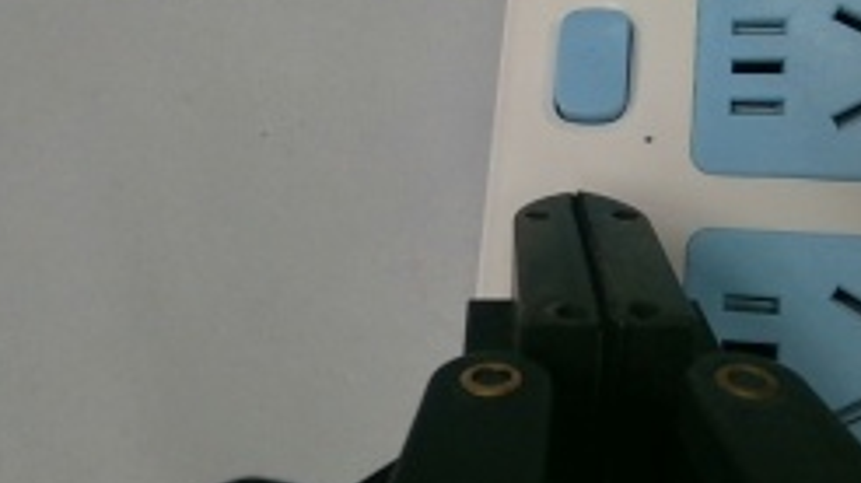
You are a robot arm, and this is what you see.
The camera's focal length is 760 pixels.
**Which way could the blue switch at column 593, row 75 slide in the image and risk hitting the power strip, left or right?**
right

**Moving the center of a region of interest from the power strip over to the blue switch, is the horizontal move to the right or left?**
left

